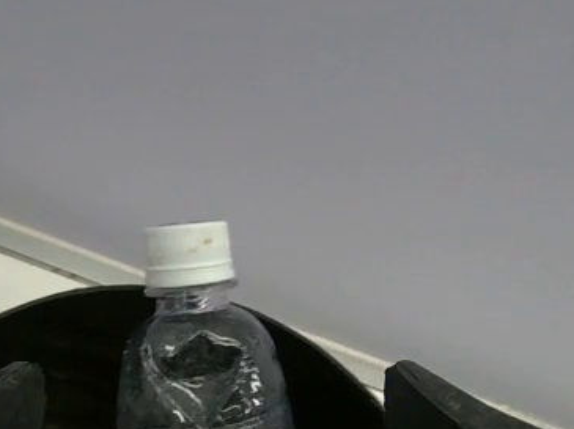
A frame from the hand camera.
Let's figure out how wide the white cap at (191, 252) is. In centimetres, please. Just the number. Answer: 2.8
